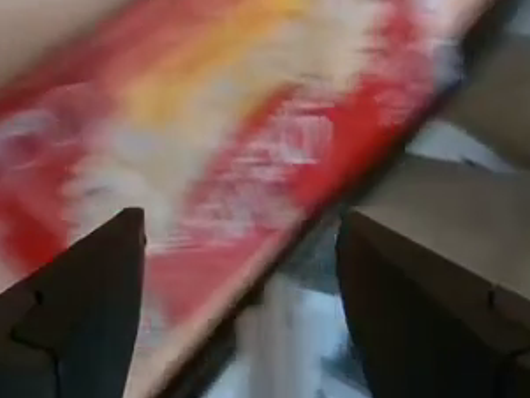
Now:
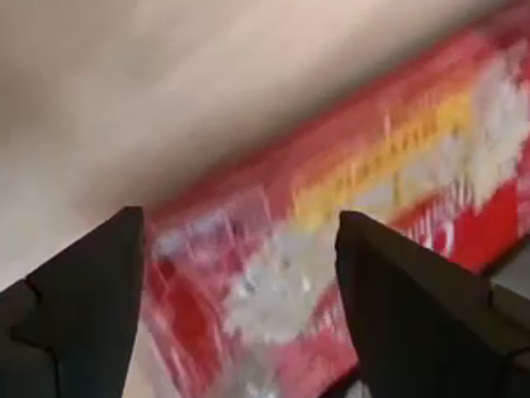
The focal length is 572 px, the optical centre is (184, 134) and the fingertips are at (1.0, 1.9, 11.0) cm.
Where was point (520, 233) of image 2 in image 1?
[391, 122]
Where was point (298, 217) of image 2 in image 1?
[130, 112]
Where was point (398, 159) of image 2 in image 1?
[233, 48]
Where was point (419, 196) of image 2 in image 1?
[267, 87]
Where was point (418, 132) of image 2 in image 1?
[248, 20]
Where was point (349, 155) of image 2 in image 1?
[175, 45]
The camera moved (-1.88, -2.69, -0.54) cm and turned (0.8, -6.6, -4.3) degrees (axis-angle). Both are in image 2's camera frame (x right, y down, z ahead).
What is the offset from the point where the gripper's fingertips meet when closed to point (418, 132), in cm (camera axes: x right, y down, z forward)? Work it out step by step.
In image 1: (248, 20)
Lens distortion: small
With the camera's turn undone = (248, 20) rotated by (-0.8, 6.6, 4.3) degrees = (324, 34)
Disparity in y = 34 − 132 = -98 px
Pixels from centre = 34 − 134 = -100 px
Depth = (focal length × move down − pixels from centre × move ahead) ÷ disparity = (572 × (-2.69) − (-100) × (-0.54)) ÷ (-98) = (-1538.68 − 54) ÷ (-98) = -1592.68 ÷ (-98) = 16.3 cm
Right of the camera = (x − centre x) × depth ÷ focal length = (418 − 184) × 16.3 ÷ 572 = 6.7 cm
Down from the camera = (y − centre y) × depth ÷ focal length = (132 − 134) × 16.3 ÷ 572 = -0.1 cm
From the fingertips = (right, down, depth) − fingertips = (6.7, -0.1, 16.3) − (1.0, 1.9, 11.0) = (5.7, -2.0, 5.3) cm
If I closed now, would that point be between the fingertips? no
